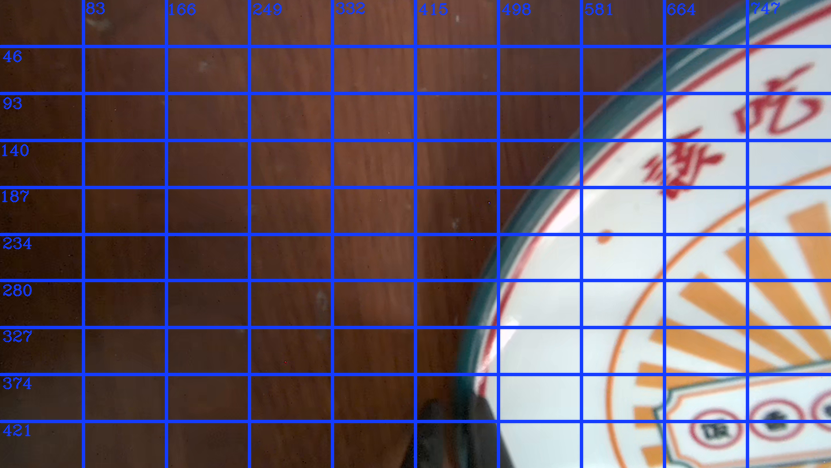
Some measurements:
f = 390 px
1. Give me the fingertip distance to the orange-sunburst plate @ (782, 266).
8.6cm.
